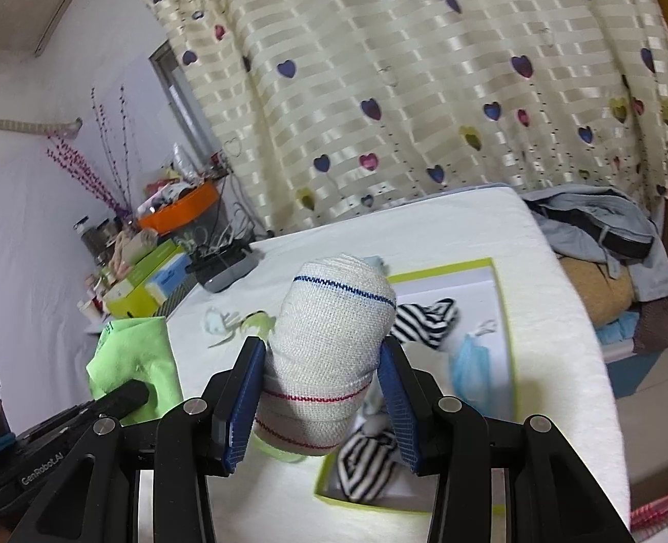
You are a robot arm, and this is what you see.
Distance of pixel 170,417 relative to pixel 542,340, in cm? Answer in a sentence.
The estimated distance from pixel 170,417 to pixel 542,340 is 31.6 centimeters.

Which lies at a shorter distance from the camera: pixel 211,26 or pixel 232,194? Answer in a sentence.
Of pixel 211,26 and pixel 232,194, the camera is closer to pixel 211,26.

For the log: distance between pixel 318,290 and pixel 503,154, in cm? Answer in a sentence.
Measured in 3D, the distance from pixel 318,290 to pixel 503,154 is 77.7 centimeters.

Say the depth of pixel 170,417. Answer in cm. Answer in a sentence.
From where the picture was taken, pixel 170,417 is about 6.9 centimeters away.

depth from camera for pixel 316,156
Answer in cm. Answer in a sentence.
Pixel 316,156 sits 78.5 centimeters from the camera.

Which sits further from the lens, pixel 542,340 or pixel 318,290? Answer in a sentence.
Of the two, pixel 318,290 and pixel 542,340, the farther is pixel 542,340.

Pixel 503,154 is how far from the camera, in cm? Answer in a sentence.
The camera is separated from pixel 503,154 by 67.8 centimeters.

